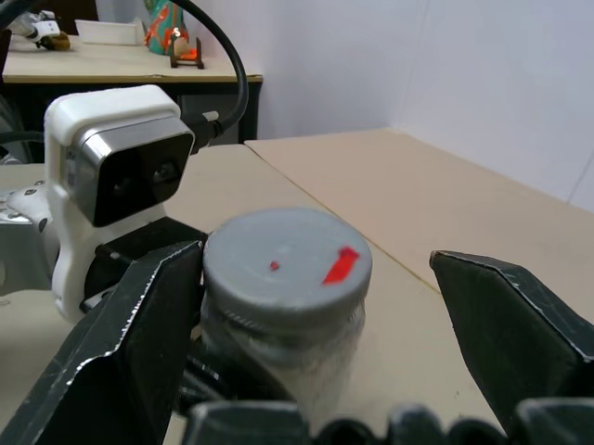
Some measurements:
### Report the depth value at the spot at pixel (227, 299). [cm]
about 8.8 cm

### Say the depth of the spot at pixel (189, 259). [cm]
about 8.5 cm

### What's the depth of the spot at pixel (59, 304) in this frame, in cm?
about 15.8 cm

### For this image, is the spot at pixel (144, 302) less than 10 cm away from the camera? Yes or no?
yes

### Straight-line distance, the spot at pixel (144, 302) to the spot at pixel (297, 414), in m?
about 0.033 m

